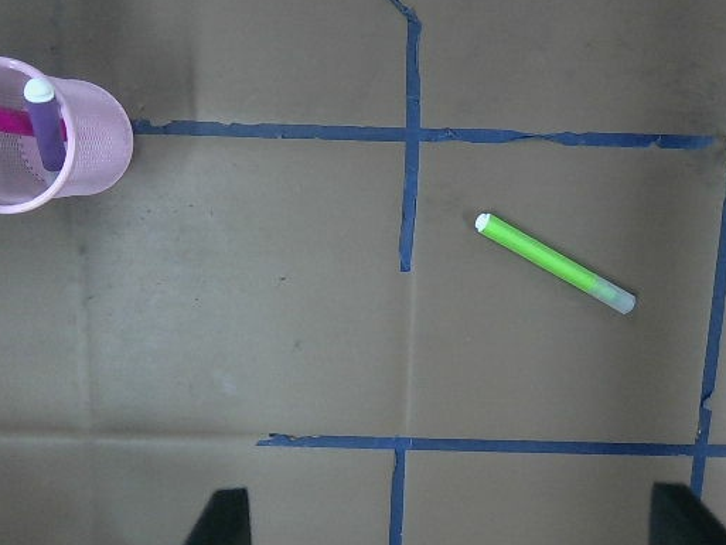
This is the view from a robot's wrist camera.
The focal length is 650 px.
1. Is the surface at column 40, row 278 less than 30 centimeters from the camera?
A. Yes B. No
B.
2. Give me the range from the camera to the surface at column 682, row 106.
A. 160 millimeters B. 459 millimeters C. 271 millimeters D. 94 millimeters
B.
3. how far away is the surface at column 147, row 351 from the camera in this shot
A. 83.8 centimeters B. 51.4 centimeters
B.
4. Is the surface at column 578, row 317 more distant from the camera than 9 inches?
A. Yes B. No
A.
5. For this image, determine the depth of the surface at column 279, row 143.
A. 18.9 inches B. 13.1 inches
A.
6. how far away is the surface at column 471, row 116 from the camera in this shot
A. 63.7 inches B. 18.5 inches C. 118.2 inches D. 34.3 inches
B.
